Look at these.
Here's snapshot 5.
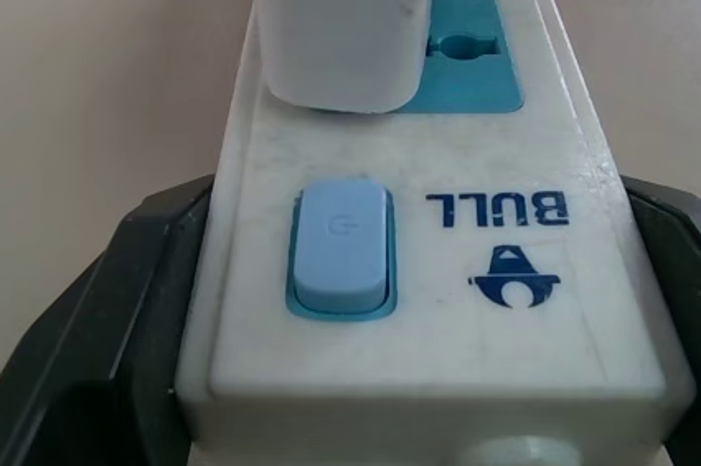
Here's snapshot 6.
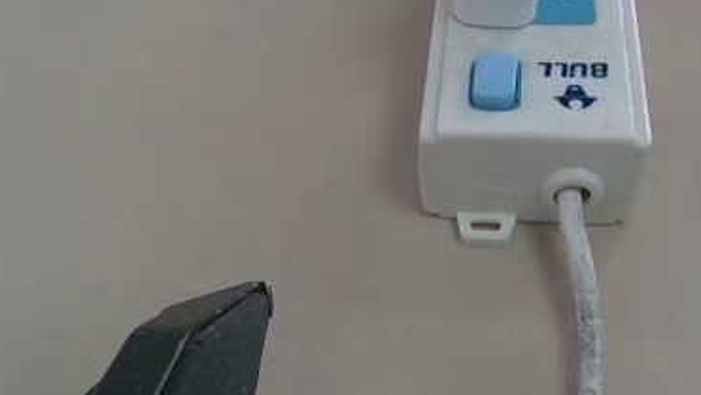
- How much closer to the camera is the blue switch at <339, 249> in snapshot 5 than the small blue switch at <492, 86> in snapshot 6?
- 0.105 metres
